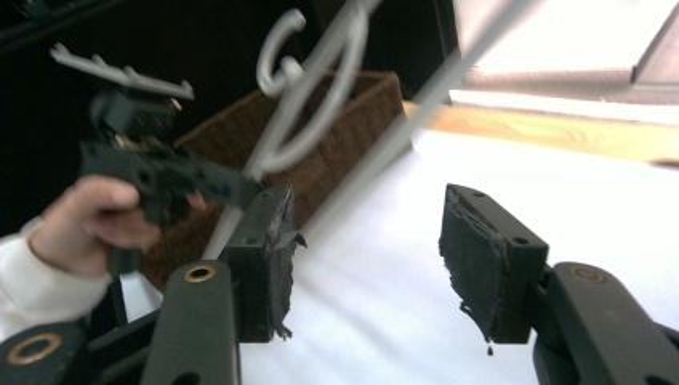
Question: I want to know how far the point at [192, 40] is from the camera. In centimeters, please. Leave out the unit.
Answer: 107.8

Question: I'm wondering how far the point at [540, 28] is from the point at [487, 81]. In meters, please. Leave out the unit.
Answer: 0.302

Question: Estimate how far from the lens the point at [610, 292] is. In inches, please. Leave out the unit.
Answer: 2.4

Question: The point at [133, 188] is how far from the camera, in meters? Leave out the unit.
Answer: 0.246

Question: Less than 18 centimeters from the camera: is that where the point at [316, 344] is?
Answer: No.

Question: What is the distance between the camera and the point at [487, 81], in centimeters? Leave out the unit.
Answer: 155.9

